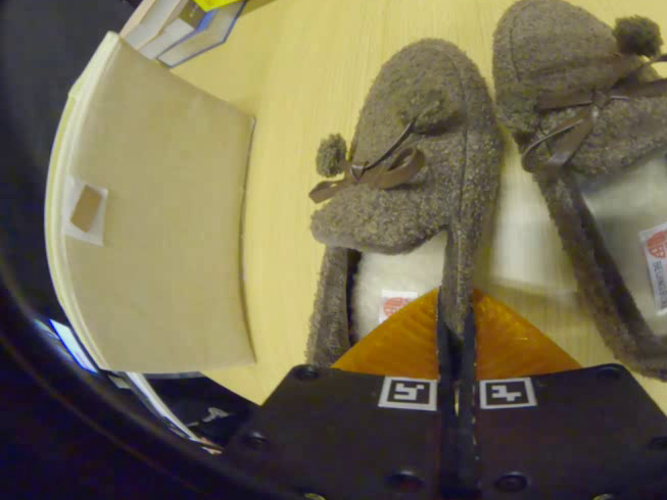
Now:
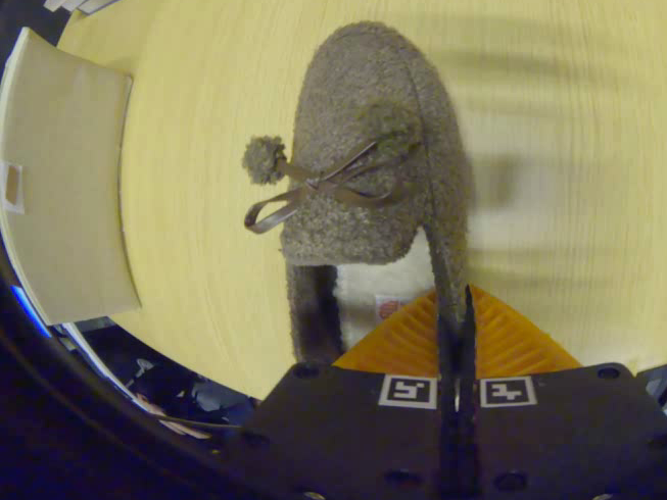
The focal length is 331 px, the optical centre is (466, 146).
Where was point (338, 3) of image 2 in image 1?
[496, 19]
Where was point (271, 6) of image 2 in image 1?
[420, 27]
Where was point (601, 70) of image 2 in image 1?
out of view
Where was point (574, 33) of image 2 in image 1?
out of view
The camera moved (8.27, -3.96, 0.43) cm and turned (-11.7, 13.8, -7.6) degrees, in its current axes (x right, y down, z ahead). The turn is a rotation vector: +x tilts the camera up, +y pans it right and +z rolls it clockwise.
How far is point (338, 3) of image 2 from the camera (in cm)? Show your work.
Match in image 1: (496, 19)
Lens distortion: too large to triangulate
Estimated depth ≈ 21.2 cm
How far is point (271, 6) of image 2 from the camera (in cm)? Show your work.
Match in image 1: (420, 27)
Lens distortion: too large to triangulate
Estimated depth ≈ 21.0 cm
